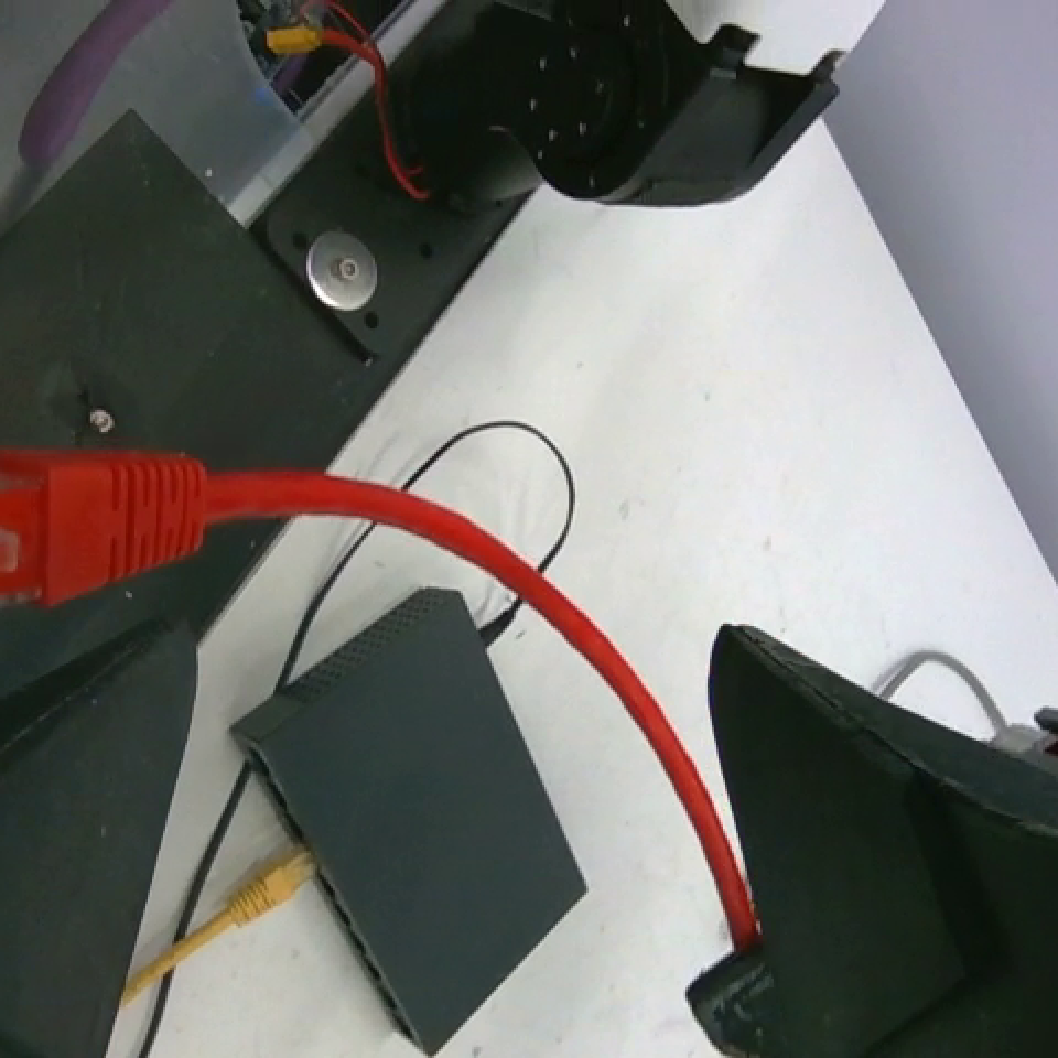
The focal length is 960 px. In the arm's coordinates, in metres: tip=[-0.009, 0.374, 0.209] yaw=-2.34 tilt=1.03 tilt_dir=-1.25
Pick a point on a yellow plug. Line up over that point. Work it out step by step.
Yellow plug: pixel (298, 45)
Going straight down, the gripper lands at: (72, 580)
Offset right in the picture: about 0.071 m
Offset up in the picture: about 0.188 m
Picture right, in the arm's axes = (cos(yaw), sin(yaw)) = (cos(-2.34), sin(-2.34)) = (-0.696, -0.718)
Picture up, in the arm's axes = (-sin(yaw), cos(yaw)) = (0.718, -0.696)
Move = offset right * picture right + offset up * picture up = 0.071 * (-0.696, -0.718) + 0.188 * (0.718, -0.696) = (0.086, -0.182) m
Goal = tip + move = (-0.009, 0.374) + (0.086, -0.182) = (0.077, 0.192) m
Length of the move = sqrt(0.086^2 + (-0.182)^2) = 0.201 m
Lined up to begin with (within 0.02 m)? 0.201 >= 0.02, so no
